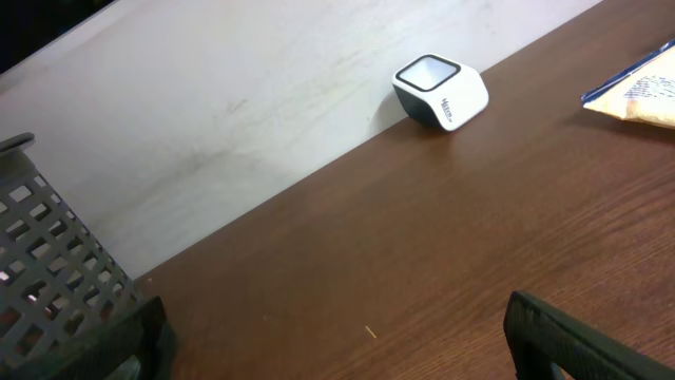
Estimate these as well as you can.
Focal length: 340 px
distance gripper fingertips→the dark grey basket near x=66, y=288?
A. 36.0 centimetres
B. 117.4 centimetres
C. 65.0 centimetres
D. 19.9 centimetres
A.

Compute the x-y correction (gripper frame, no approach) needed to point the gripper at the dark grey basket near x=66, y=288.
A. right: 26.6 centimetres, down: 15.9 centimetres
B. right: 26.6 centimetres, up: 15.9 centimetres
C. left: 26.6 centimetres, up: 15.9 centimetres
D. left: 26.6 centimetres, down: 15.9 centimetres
D.

